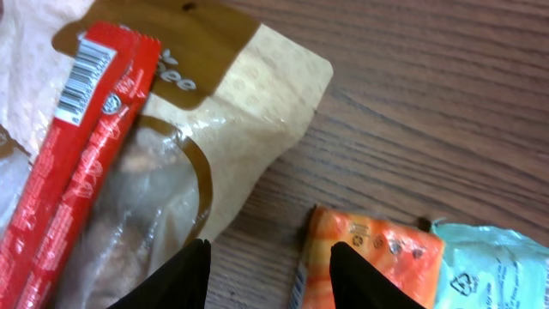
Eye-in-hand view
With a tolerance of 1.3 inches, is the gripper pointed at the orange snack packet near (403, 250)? no
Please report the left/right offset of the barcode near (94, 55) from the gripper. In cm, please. 6.9 centimetres left
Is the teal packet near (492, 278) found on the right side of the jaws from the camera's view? yes
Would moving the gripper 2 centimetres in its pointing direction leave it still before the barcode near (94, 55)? yes
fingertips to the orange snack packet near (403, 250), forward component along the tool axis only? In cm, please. 1.3 centimetres
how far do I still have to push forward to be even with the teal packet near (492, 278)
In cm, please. 1.2 centimetres
